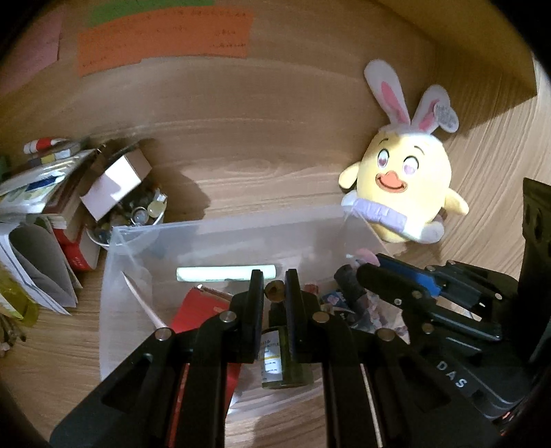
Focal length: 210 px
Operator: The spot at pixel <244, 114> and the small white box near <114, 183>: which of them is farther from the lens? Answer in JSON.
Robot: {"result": "spot at pixel <244, 114>"}
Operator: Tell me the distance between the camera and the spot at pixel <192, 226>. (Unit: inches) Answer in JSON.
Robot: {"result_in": 7.0}
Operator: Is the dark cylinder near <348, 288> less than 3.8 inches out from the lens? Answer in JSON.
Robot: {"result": false}
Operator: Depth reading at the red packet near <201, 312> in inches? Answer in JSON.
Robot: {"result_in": 5.3}
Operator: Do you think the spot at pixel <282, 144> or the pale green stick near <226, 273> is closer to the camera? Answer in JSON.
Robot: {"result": "pale green stick near <226, 273>"}
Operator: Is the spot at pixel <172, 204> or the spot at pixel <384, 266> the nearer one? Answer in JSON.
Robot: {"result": "spot at pixel <384, 266>"}
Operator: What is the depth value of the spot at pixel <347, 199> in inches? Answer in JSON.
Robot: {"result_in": 12.7}
